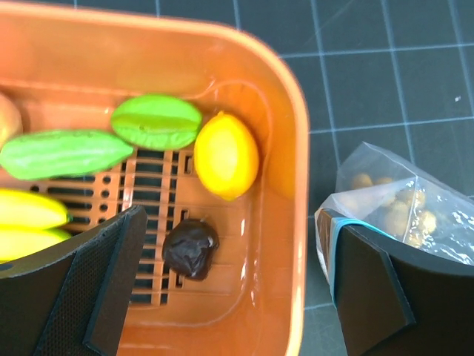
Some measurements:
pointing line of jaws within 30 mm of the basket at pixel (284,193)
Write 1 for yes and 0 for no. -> 0
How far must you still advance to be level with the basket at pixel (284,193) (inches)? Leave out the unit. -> 1.9
